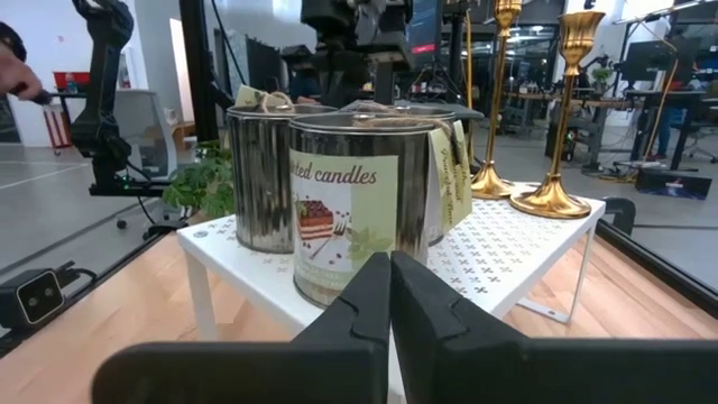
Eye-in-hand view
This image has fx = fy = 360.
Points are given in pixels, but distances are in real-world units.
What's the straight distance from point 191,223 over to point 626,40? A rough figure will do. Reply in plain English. roughly 4.8m
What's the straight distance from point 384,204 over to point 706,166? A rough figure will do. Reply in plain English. roughly 5.1m
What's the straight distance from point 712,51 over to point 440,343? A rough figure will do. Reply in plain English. roughly 4.9m
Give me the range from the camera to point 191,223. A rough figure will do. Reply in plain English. 0.6m or so.
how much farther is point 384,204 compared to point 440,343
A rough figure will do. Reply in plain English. That's about 0.1m.
